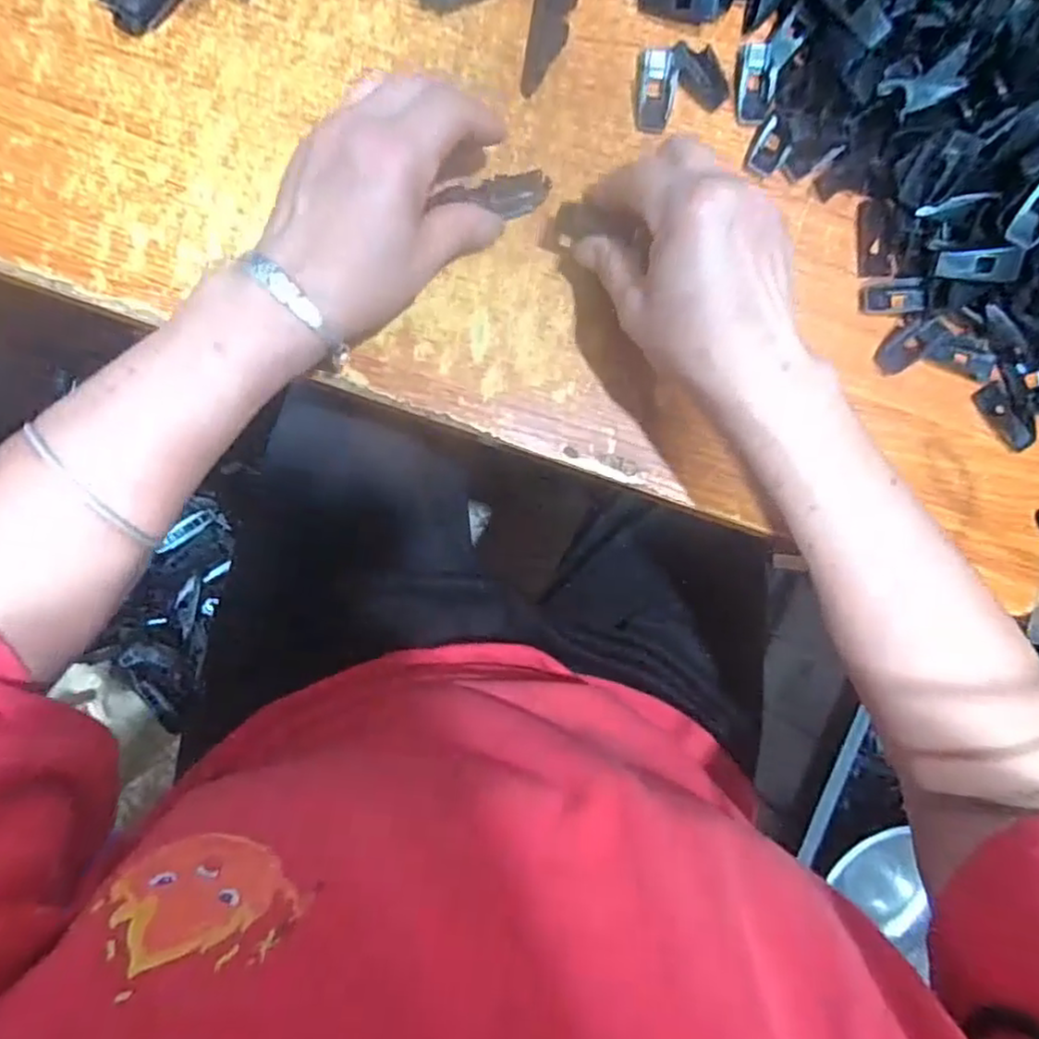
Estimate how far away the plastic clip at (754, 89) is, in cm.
37.0
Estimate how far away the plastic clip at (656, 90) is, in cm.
36.6
